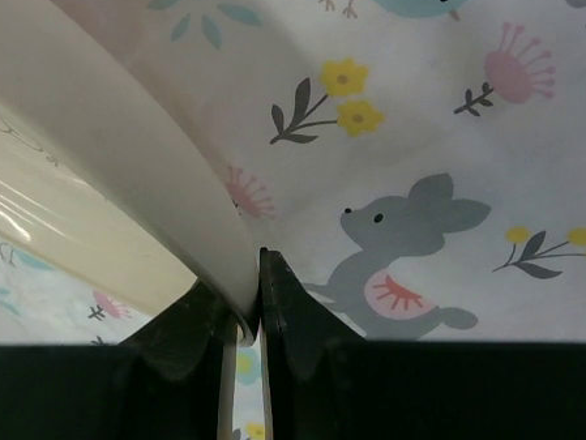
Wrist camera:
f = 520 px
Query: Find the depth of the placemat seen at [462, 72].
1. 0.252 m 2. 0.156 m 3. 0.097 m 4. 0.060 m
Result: 2
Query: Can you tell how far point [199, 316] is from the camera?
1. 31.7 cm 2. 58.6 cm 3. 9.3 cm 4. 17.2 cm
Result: 3
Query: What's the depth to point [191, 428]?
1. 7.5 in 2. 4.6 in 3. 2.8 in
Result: 3
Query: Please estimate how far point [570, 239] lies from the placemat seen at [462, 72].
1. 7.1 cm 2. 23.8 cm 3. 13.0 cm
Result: 1
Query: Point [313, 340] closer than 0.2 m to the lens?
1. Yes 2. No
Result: 1
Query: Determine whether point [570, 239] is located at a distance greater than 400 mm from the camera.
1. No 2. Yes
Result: 1
